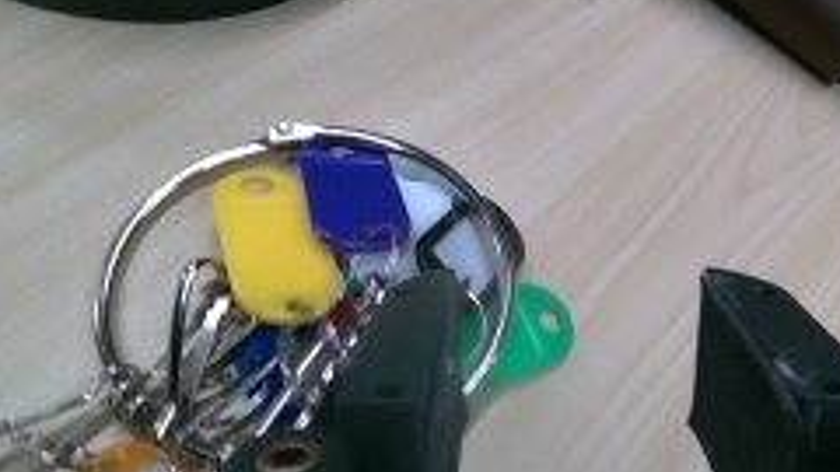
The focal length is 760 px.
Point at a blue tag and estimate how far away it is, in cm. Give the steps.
Location: (351, 190)
Endpoints: (308, 207), (401, 188)
Apparent size = √((401 - 308)² + (207 - 188)²) = 95 px
Actual size ≈ 2.2 cm
Distance = focal length · actual size / apparent size = 760 · 2.2 / 95 = 17.6 cm
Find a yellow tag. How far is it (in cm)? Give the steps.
Location: (271, 239)
Endpoints: (225, 266), (312, 231)
Apparent size = √((312 - 225)² + (266 - 231)²) = 94 px
Actual size ≈ 1.9 cm
Distance = focal length · actual size / apparent size = 760 · 1.9 / 94 = 15.4 cm
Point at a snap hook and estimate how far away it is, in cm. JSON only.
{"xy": [1, 449], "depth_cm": 14.4}
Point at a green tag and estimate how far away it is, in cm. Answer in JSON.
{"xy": [530, 337], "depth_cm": 18.0}
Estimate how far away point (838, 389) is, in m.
0.075
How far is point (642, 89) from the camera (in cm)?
23.7
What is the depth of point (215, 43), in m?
0.198
